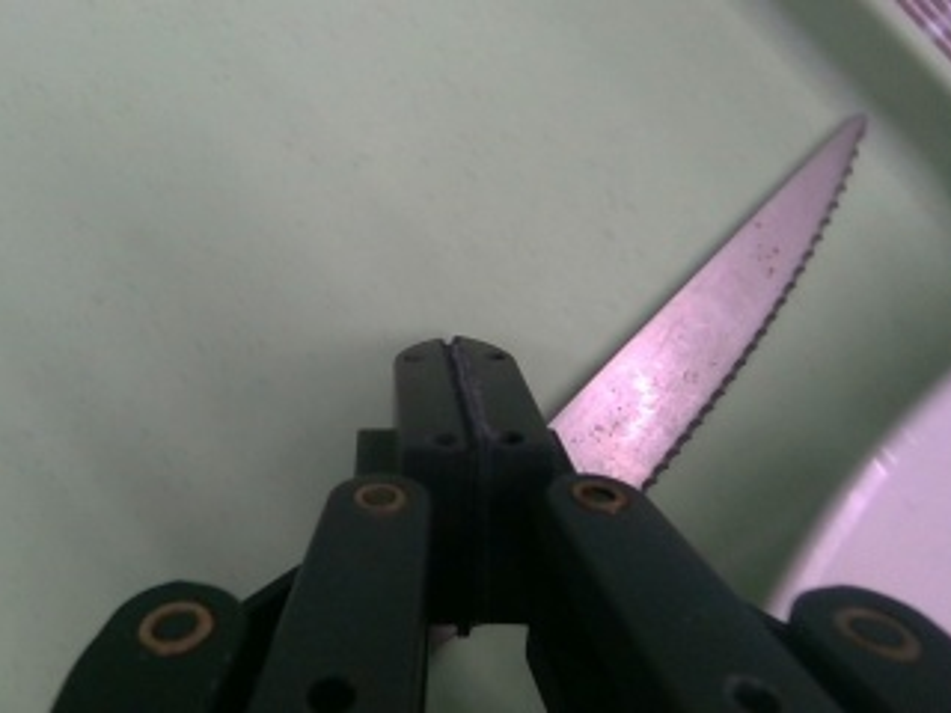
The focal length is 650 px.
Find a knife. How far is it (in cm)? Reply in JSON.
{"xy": [723, 325], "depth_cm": 10.6}
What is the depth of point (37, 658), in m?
0.113
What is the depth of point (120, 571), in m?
0.113
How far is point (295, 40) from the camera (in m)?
0.114
